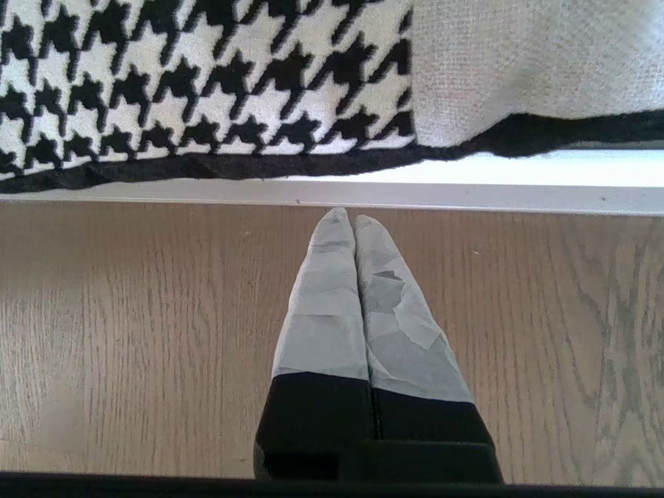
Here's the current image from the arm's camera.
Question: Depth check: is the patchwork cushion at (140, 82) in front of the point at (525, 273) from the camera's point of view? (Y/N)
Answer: Y.

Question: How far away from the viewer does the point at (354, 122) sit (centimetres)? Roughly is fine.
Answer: Estimated at 15 cm.

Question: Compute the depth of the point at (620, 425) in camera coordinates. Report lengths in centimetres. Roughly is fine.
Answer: About 29 cm.

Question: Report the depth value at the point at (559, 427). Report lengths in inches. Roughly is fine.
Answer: It's 12 in away.

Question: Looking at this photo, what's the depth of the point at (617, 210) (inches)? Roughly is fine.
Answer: 11 in from the camera.

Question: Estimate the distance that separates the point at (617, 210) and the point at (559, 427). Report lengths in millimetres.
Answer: My estimate is 142 mm.

